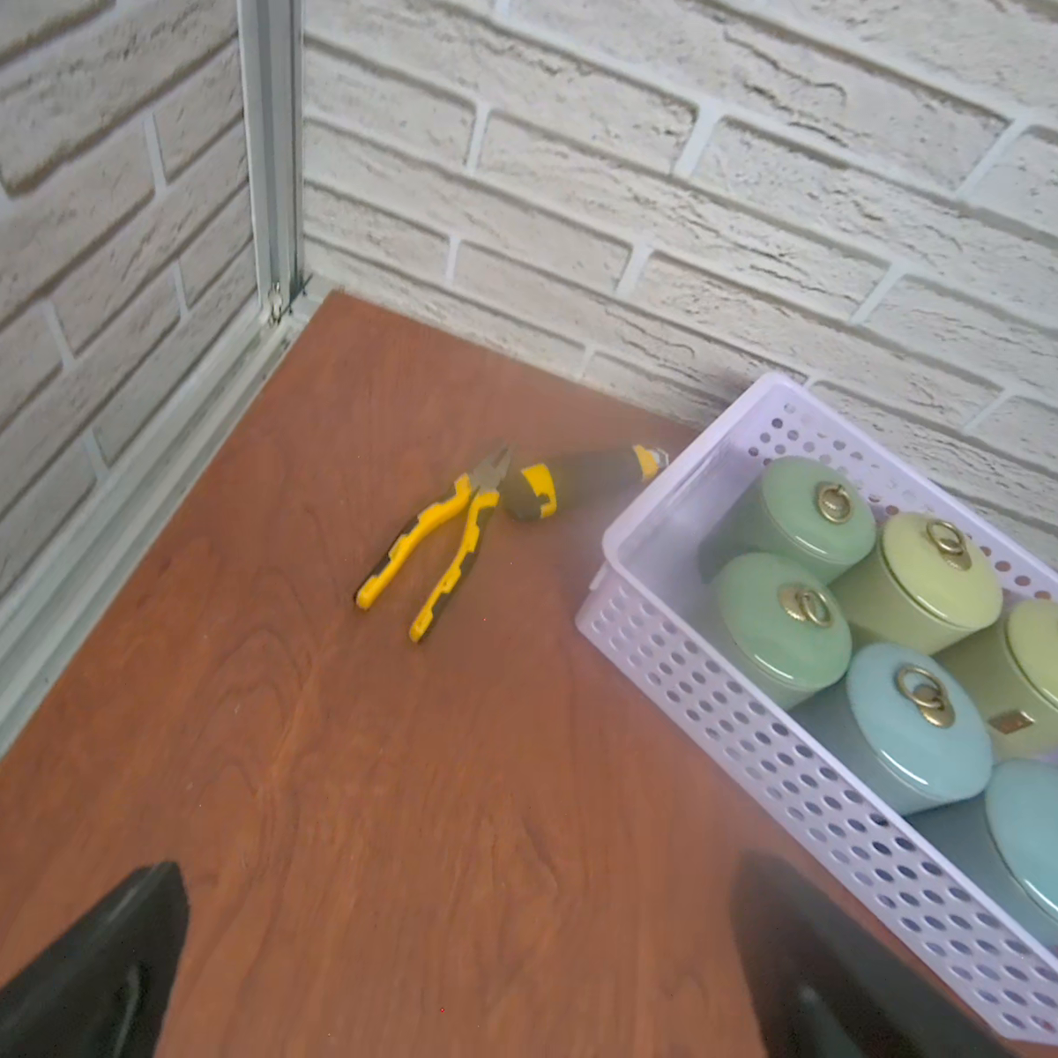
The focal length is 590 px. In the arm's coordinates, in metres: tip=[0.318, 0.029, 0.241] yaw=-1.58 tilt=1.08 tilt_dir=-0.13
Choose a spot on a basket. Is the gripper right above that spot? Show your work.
Basket: at (913, 890)
Spot straight below the gripper: (356, 940)
Gap right in the picture ≈ 0.282 m
Gap up in the picture ≈ 0.020 m
Picture right, in the arm's axes = (cos(yaw), sin(yaw)) = (cos(-1.58), sin(-1.58)) = (-0.009, -1.000)
Picture up, in the arm's axes = (-sin(yaw), cos(yaw)) = (1.000, -0.009)
Move = gap right * picture right + gap up * picture up = 0.282 * (-0.009, -1.000) + 0.020 * (1.000, -0.009) = (0.017, -0.282) m
New position = tip + move = (0.318, 0.029) + (0.017, -0.282) = (0.335, -0.253) m
Length of the move = sqrt(0.017^2 + (-0.282)^2) = 0.283 m
Lined up (within 0.02 m)? 0.283 >= 0.02, so no
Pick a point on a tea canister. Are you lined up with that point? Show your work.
Tea canister: at (1043, 674)
Spot straight below the gripper: (356, 940)
Gap right in the picture ≈ 0.377 m
Gap up in the picture ≈ 0.120 m
Picture right, in the arm's axes = (cos(yaw), sin(yaw)) = (cos(-1.58), sin(-1.58)) = (-0.009, -1.000)
Picture up, in the arm's axes = (-sin(yaw), cos(yaw)) = (1.000, -0.009)
Move = gap right * picture right + gap up * picture up = 0.377 * (-0.009, -1.000) + 0.120 * (1.000, -0.009) = (0.117, -0.378) m
New position = tip + move = (0.318, 0.029) + (0.117, -0.378) = (0.435, -0.349) m
Length of the move = sqrt(0.117^2 + (-0.378)^2) = 0.396 m
Lined up (within 0.02 m)? 0.396 >= 0.02, so no
